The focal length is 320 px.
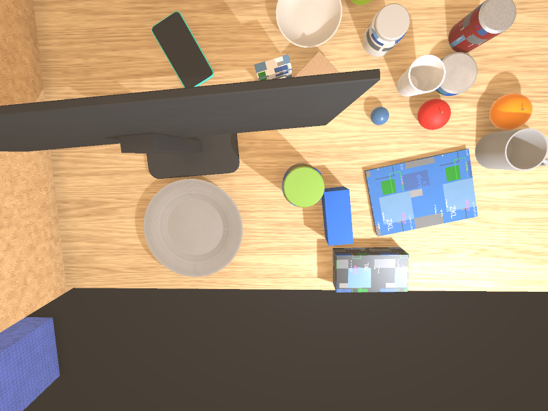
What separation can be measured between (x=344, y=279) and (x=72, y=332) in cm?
181.5

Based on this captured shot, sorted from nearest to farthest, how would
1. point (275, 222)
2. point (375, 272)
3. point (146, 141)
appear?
point (146, 141) → point (375, 272) → point (275, 222)

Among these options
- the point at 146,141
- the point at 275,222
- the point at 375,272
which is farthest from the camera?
the point at 275,222

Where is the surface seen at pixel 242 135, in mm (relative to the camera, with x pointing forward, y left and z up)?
(756, 73, 164)

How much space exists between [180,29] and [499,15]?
2.080 ft

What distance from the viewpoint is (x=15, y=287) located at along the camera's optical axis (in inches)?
26.80

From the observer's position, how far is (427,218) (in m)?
0.75

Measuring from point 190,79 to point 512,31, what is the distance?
714 millimetres

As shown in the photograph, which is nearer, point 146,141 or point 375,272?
point 146,141

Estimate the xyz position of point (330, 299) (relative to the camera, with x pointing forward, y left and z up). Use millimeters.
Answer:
(1744, -307, -508)

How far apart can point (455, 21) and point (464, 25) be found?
8.0cm

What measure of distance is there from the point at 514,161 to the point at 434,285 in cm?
33.5

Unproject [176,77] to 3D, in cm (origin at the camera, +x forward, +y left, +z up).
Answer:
(74.3, 22.6, 29.6)

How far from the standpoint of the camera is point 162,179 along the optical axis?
0.78 m

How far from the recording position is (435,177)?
2.415 ft

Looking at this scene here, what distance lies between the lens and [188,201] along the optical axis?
0.78 metres

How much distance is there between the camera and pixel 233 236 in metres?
0.78

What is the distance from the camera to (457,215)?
747 mm

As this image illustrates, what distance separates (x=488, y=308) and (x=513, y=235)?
3.965 ft

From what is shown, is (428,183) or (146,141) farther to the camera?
(428,183)

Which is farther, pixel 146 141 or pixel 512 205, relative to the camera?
pixel 512 205

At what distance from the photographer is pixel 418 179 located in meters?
0.74

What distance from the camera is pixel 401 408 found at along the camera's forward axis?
1.82 m
